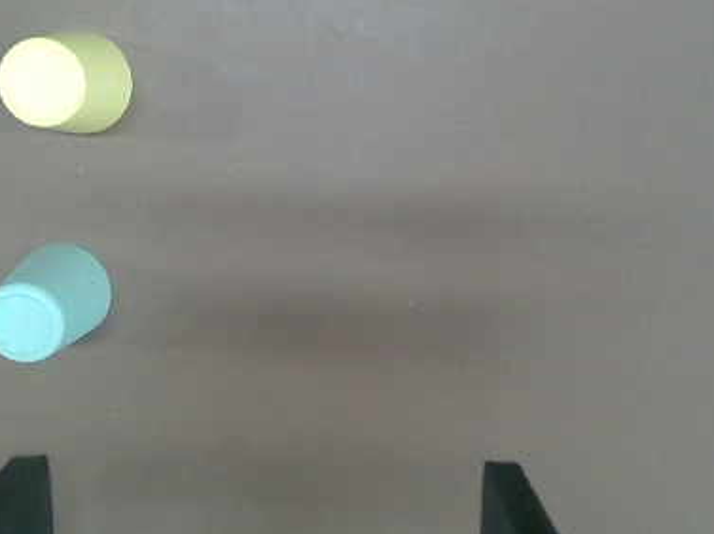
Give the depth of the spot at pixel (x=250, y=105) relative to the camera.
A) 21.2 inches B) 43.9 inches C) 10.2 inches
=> A)
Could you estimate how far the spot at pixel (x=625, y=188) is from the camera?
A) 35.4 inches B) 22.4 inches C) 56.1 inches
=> B)
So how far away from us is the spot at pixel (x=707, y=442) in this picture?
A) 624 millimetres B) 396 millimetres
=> A)
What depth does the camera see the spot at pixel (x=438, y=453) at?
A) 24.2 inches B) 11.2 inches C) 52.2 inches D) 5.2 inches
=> A)
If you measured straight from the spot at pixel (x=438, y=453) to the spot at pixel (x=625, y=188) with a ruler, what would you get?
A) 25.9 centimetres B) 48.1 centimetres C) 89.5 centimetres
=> A)
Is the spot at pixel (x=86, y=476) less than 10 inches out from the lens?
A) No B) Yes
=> A)
